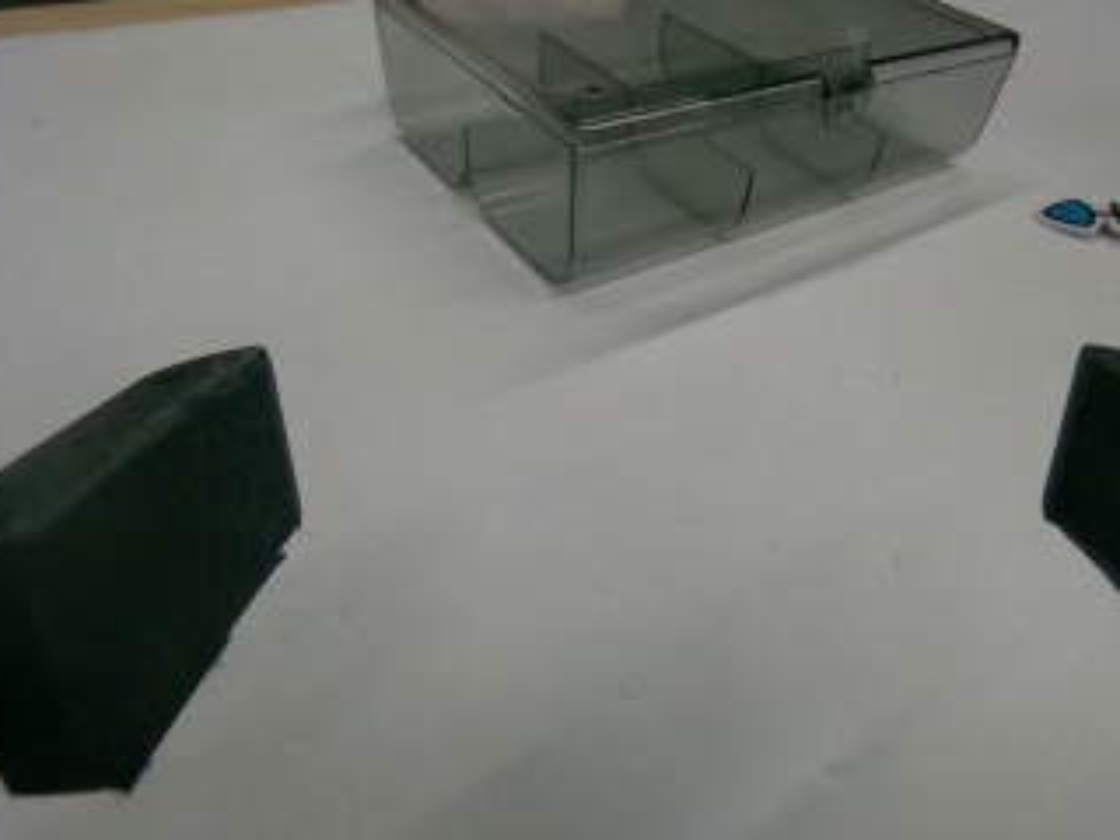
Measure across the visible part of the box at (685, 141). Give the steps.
True span ≈ 20.7 cm
Edges: (407, 141), (974, 141)
Span in the image = 974 − 407 = 567 px
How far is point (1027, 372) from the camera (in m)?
0.209
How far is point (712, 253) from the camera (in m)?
0.237
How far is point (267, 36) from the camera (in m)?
0.328
